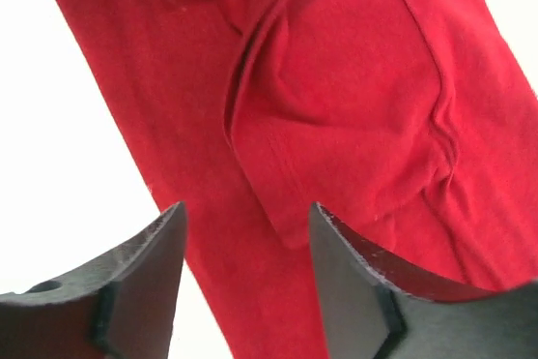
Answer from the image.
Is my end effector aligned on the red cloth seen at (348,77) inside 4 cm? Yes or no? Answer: No.
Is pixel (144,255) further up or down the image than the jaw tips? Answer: Down.
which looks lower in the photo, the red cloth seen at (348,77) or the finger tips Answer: The finger tips.
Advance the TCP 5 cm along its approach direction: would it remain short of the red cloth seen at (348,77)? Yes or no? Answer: Yes.
